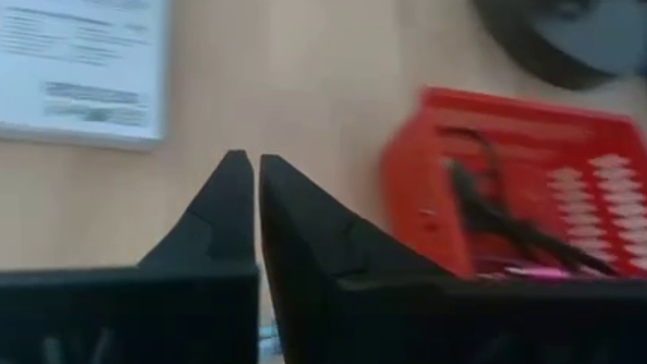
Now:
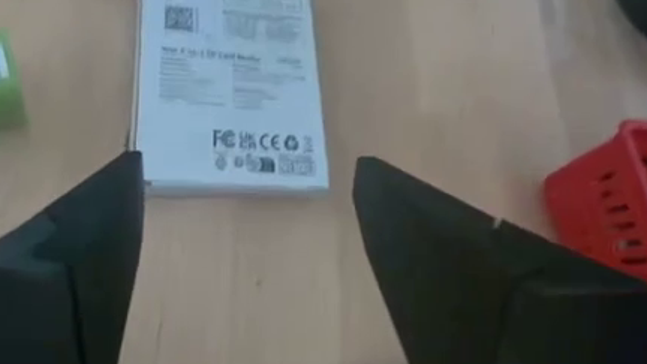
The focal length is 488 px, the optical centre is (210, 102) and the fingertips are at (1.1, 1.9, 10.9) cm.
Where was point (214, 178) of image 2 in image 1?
[43, 122]
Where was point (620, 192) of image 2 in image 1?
[424, 157]
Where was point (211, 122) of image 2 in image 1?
[50, 74]
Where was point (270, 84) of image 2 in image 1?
[113, 46]
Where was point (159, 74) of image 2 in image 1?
[4, 29]
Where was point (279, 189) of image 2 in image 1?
[108, 136]
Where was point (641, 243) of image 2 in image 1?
[436, 206]
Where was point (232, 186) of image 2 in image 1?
[61, 130]
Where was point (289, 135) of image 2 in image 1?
[125, 91]
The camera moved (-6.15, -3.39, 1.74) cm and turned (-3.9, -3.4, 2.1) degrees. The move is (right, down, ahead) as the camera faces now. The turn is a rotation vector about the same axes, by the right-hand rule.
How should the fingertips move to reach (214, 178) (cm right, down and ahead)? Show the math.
Same point in image 1: (43, 122)
Lens distortion: small
Without the rotation = (43, 122) rotated by (3.9, 3.4, -2.1) degrees = (75, 94)
Parallax in x = 75 - 214 = -139 px
Pixels from centre = 75 - 210 = -135 px
Depth = (focal length * move right - pixels from centre * move ahead) / parallax = (488 * (-6.15) - (-135) * 1.74) / (-139) = (-3001.2 - (-234.9)) / (-139) = -2766.3 / (-139) = 19.9 cm
Right of the camera = (x - centre x) * depth / focal length = (214 - 210) * 19.9 / 488 = 0.2 cm
Down from the camera = (y - centre y) * depth / focal length = (178 - 102) * 19.9 / 488 = 3.1 cm
Offset = (right, down, depth) - fingertips = (0.2, 3.1, 19.9) - (1.1, 1.9, 10.9) = (-0.9, 1.2, 9.0) cm
Would closing now pinch that exact spot? no
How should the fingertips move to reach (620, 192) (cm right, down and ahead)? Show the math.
Same point in image 1: (424, 157)
Lens distortion: small
Without the rotation = (424, 157) rotated by (3.9, 3.4, -2.1) degrees = (460, 116)
Parallax in x = 460 - 620 = -160 px
Pixels from centre = 460 - 210 = 250 px
Depth = (focal length * move right - pixels from centre * move ahead) / parallax = (488 * (-6.15) - 250 * 1.74) / (-160) = (-3001.2 - 435) / (-160) = -3436.2 / (-160) = 21.5 cm
Right of the camera ≈ 18.3 cm
Down from the camera ≈ 4.0 cm
Offset = (right, down, depth) - fingertips = (18.3, 4.0, 21.5) - (1.1, 1.9, 10.9) = (17.2, 2.1, 10.6) cm
Would closing now pinch that exact spot? no
